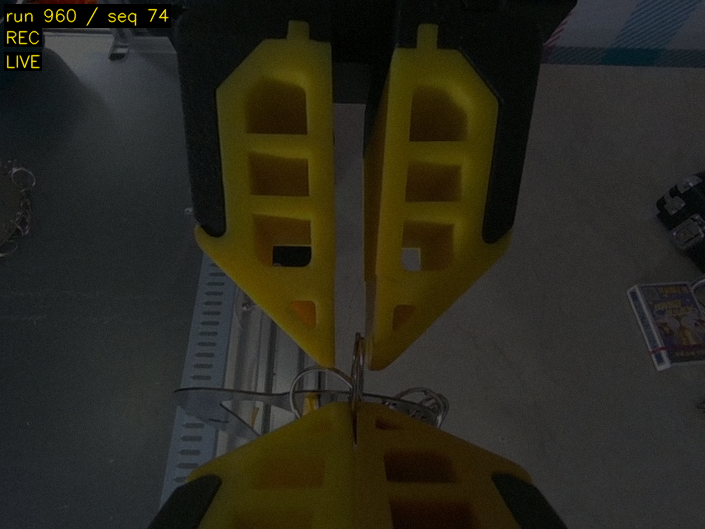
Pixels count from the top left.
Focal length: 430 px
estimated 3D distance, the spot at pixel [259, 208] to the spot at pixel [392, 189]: 24 millimetres.
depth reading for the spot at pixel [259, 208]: 78 millimetres.
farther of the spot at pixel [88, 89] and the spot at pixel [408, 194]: The spot at pixel [88, 89].
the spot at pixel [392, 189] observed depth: 79 millimetres.
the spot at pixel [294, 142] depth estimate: 75 millimetres.
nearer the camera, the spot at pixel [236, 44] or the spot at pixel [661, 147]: The spot at pixel [236, 44].
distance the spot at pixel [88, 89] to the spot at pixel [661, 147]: 765 millimetres.
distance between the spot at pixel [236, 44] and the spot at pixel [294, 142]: 18 millimetres.
